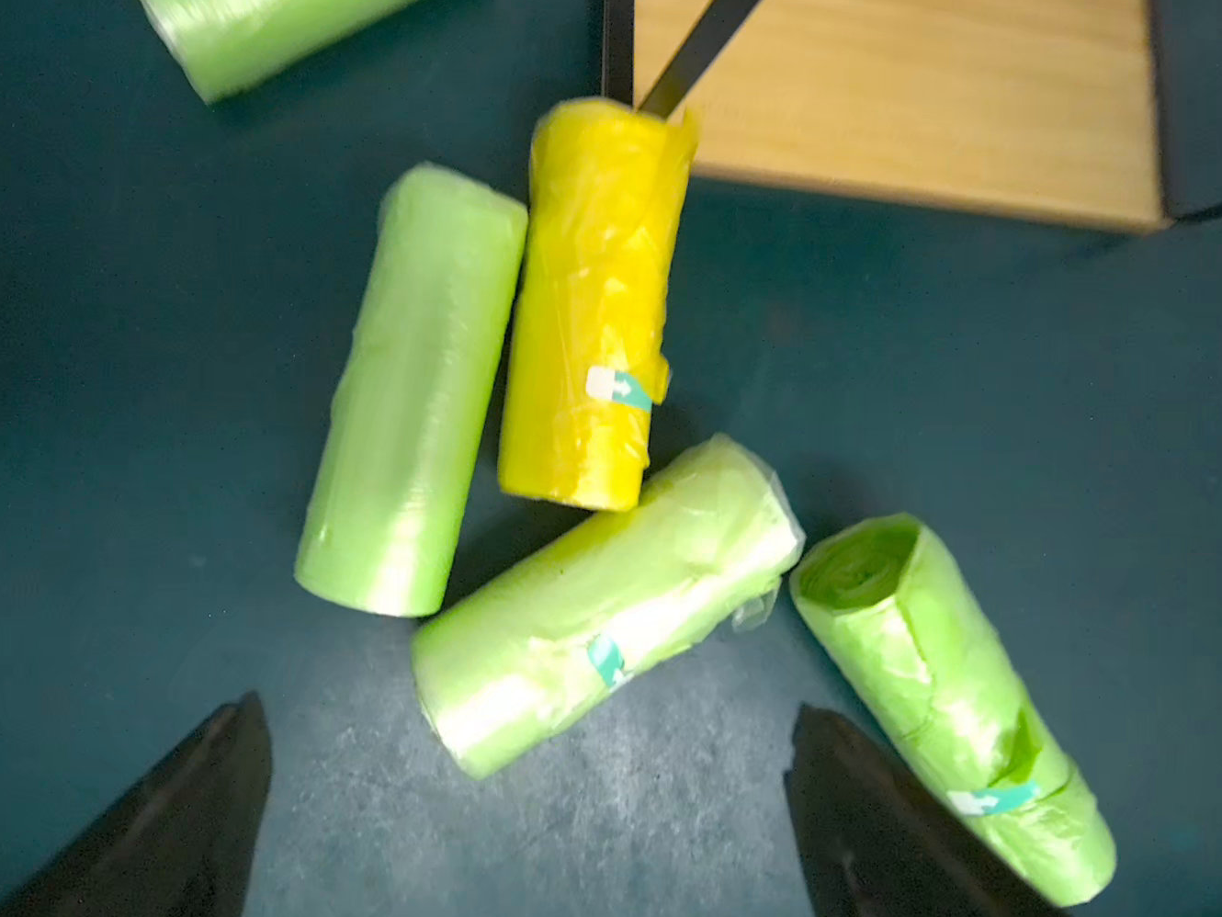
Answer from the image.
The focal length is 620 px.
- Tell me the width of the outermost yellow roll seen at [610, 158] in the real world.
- The real-world width of the outermost yellow roll seen at [610, 158] is close to 5.1 cm.
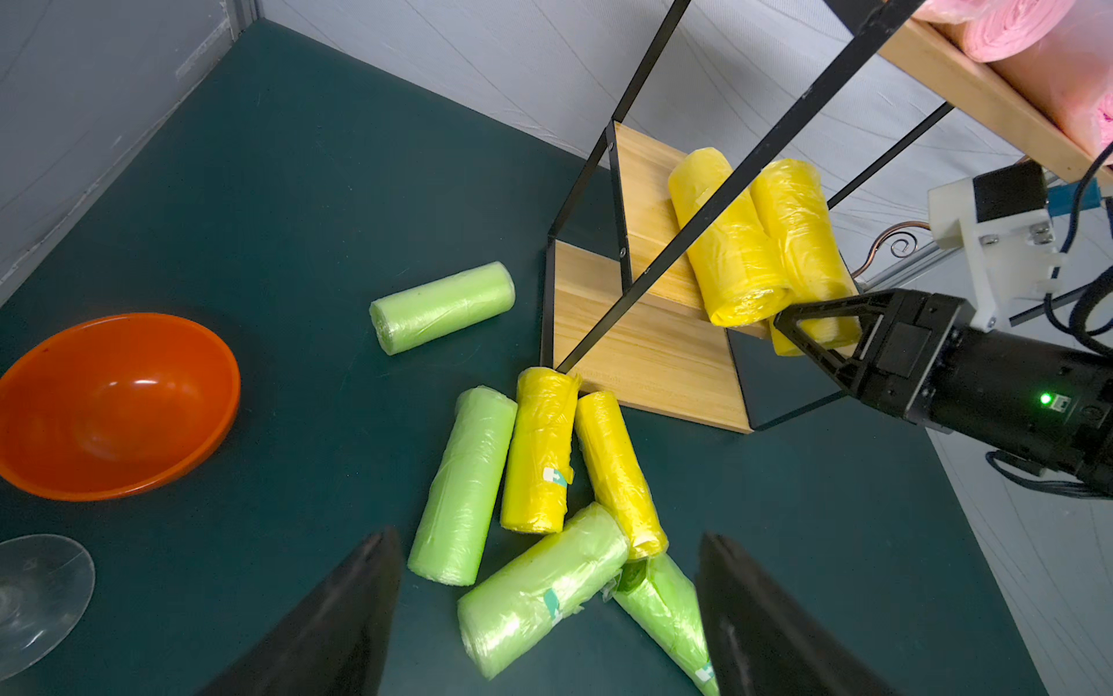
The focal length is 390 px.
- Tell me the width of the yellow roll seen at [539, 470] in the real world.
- The real-world width of the yellow roll seen at [539, 470] is close to 5.3 cm.
